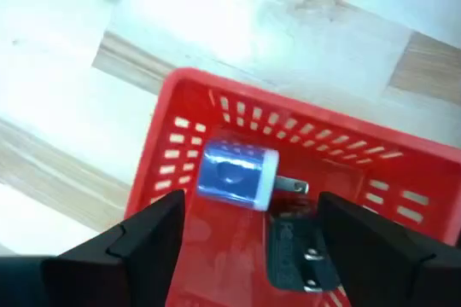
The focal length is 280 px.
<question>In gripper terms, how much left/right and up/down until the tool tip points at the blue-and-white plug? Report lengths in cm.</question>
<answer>left 0.5 centimetres, then up 0.6 centimetres</answer>
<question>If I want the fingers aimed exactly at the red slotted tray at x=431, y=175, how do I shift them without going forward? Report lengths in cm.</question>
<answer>right 6.5 centimetres, then up 1.3 centimetres</answer>
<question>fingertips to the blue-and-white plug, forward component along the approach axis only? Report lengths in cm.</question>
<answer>~0.9 centimetres</answer>
